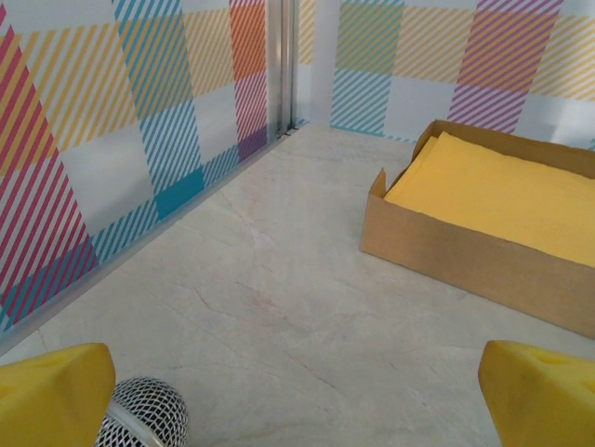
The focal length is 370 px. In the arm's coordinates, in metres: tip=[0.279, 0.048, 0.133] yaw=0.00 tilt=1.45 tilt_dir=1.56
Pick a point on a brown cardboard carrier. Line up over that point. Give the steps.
Brown cardboard carrier: pixel (550, 288)
Where the gripper would land: below the image
Error right in the image ≈ 0.177 m
Error up in the image ≈ 0.120 m
Image right, in the arm's axes = (cos(yaw), sin(yaw)) = (cos(0.00), sin(0.00)) = (1.000, 0.000)
Image up, in the arm's axes = (-sin(yaw), cos(yaw)) = (0.000, 1.000)
Move = error right · image right + error up · image up = 0.177 · (1.000, 0.000) + 0.120 · (0.000, 1.000) = (0.177, 0.120) m
Goal = tip + move = (0.279, 0.048) + (0.177, 0.120) = (0.456, 0.168) m
Length of the move = √(0.177² + 0.120²) = 0.214 m
Already lined up (within 0.02 m)? 0.214 ≥ 0.02, so no
